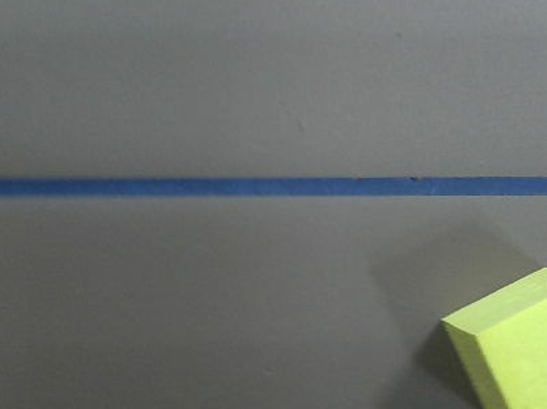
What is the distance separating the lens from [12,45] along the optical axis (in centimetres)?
34.1

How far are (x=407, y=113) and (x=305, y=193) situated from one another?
6.9 cm

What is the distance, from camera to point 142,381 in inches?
12.91

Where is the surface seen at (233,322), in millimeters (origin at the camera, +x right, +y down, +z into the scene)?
(-21, 61, 329)

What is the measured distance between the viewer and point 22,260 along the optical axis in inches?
13.12

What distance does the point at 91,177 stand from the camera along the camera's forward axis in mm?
335

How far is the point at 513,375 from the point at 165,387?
0.172 m

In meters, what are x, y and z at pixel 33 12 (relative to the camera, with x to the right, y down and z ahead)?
(-0.123, -0.099, 0.341)

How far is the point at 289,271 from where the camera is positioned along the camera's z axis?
330 millimetres

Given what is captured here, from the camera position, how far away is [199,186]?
0.334 meters

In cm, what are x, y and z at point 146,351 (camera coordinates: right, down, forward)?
(-6.5, 7.6, 32.9)

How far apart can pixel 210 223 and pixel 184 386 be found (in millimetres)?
85

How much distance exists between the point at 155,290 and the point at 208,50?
0.127 metres

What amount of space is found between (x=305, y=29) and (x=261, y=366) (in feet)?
0.585

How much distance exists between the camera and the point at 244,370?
0.327m

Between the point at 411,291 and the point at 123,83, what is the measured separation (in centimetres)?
18.5

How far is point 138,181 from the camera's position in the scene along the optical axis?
335 millimetres

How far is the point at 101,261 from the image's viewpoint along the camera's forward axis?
0.332 metres
